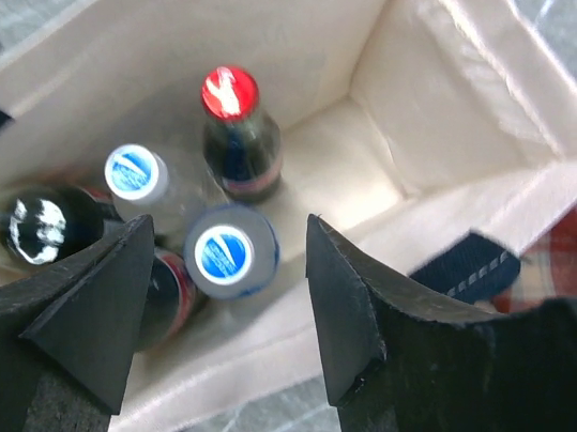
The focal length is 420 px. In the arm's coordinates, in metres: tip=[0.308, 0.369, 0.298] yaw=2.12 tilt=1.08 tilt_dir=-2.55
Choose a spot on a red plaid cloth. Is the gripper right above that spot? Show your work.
Red plaid cloth: at (534, 283)
Going straight down, the gripper lands at: (244, 236)
Offset right in the picture ≈ 0.244 m
Offset up in the picture ≈ -0.034 m
Picture right, in the arm's axes = (cos(yaw), sin(yaw)) = (cos(2.12), sin(2.12)) = (-0.522, 0.853)
Picture up, in the arm's axes = (-sin(yaw), cos(yaw)) = (-0.853, -0.522)
Move = offset right · picture right + offset up · picture up = 0.244 · (-0.522, 0.853) + (-0.034) · (-0.853, -0.522) = (-0.098, 0.226) m
Target = tip + move = (0.308, 0.369) + (-0.098, 0.226) = (0.210, 0.595) m
Length of the move = √((-0.098)² + 0.226²) = 0.246 m
Lined up (within 0.02 m)? 0.246 ≥ 0.02, so no
